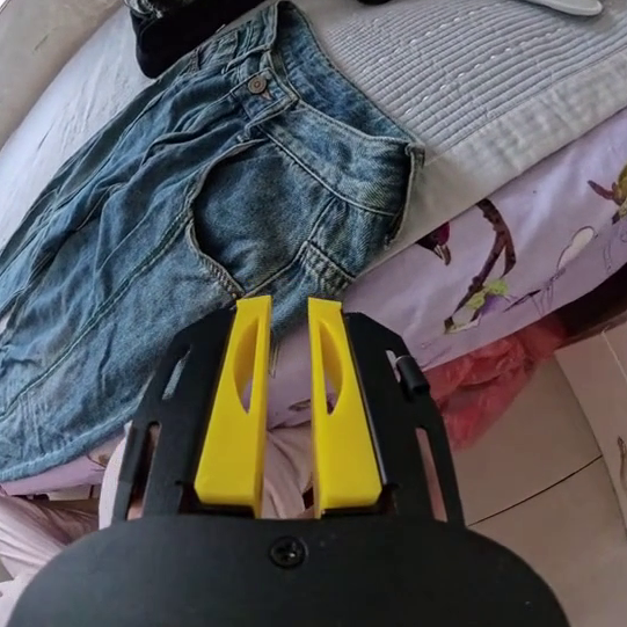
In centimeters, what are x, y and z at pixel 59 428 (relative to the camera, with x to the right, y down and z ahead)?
(-32.6, 15.3, 33.0)

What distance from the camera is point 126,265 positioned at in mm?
308

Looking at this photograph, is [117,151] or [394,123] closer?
[394,123]

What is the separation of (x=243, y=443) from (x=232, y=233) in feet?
0.674

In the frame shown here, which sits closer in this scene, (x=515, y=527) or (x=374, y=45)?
(x=374, y=45)

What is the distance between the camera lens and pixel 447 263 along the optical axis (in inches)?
8.17

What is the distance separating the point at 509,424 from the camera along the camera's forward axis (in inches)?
23.46

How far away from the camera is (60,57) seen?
123.2 centimetres

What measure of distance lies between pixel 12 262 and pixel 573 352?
1169mm

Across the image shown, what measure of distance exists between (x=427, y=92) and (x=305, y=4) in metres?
0.297

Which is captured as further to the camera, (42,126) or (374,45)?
(42,126)

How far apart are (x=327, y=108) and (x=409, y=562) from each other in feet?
0.977

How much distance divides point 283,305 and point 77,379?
29.3cm

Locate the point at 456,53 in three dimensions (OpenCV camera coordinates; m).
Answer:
(0.130, -0.225, 0.216)

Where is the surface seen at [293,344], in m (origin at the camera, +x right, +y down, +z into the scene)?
(-0.014, 0.023, 0.239)

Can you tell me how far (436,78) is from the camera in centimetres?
22.2

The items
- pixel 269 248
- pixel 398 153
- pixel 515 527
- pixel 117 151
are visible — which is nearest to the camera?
pixel 398 153

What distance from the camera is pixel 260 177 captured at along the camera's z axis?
0.828 ft

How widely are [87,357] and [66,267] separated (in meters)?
0.157

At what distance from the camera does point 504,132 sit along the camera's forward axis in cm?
19.2

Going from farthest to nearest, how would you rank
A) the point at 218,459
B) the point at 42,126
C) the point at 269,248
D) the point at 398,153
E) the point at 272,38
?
the point at 42,126
the point at 272,38
the point at 269,248
the point at 398,153
the point at 218,459

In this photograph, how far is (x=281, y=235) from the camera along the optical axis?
24.4 cm

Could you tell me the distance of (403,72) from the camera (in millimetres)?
234
